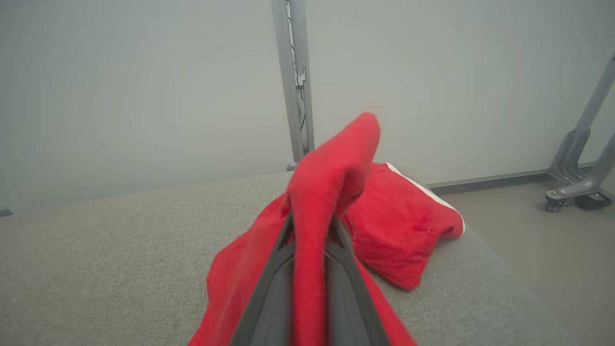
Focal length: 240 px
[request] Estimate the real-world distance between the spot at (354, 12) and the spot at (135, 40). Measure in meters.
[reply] 0.531m
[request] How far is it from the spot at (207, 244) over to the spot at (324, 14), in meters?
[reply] 0.588m
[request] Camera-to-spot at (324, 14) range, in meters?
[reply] 0.568m
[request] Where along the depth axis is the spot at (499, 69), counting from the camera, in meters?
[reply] 0.701m
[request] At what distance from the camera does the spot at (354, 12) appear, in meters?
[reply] 0.572m
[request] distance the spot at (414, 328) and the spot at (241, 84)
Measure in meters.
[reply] 0.647m
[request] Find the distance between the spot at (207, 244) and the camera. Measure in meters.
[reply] 0.308m
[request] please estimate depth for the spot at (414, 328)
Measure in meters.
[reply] 0.209m
